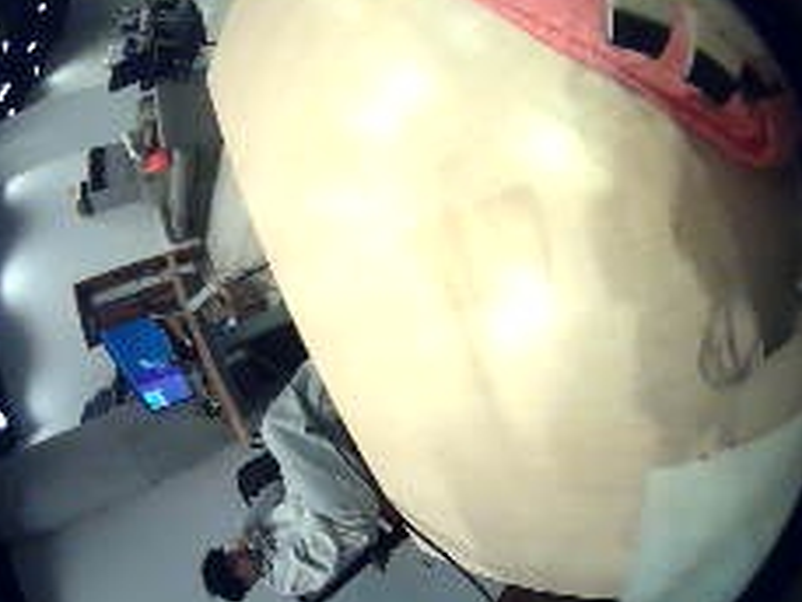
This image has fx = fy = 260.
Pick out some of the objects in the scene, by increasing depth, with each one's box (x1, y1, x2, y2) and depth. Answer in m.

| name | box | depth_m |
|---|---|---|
| blue computer monitor | [102, 318, 193, 413] | 1.152 |
| red object | [140, 147, 172, 175] | 2.082 |

